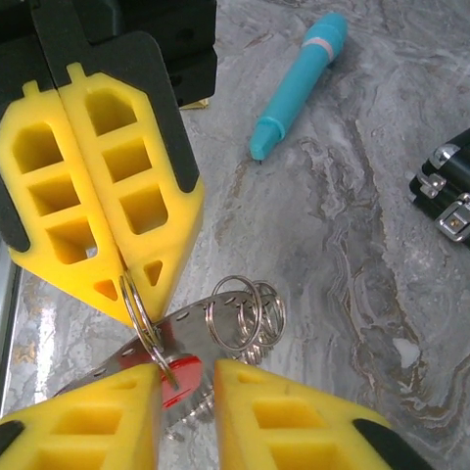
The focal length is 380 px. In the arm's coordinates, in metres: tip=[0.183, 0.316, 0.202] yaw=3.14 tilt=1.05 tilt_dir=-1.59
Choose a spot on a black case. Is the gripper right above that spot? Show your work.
Black case: pixel (467, 181)
Going straight down, the gripper lands at: (181, 453)
Gap right in the picture ≈ 0.222 m
Gap up in the picture ≈ 0.172 m
Picture right, in the arm's axes = (cos(yaw), sin(yaw)) = (cos(3.14), sin(3.14)) = (-1.000, 0.002)
Picture up, in the arm's axes = (-sin(yaw), cos(yaw)) = (-0.002, -1.000)
Move = gap right · picture right + gap up · picture up = 0.222 · (-1.000, 0.002) + 0.172 · (-0.002, -1.000) = (-0.222, -0.172) m
New position = tip + move = (0.183, 0.316) + (-0.222, -0.172) = (-0.039, 0.144) m
Length of the move = √((-0.222)² + (-0.172)²) = 0.281 m
Lined up (within 0.02 m)? 0.281 ≥ 0.02, so no
